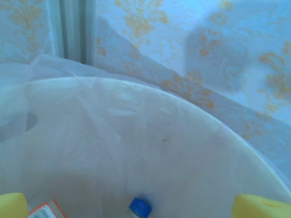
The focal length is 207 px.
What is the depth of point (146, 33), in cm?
20.6
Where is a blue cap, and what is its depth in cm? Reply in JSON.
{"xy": [139, 212], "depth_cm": 27.3}
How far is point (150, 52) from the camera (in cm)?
21.6
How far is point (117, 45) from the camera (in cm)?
23.6
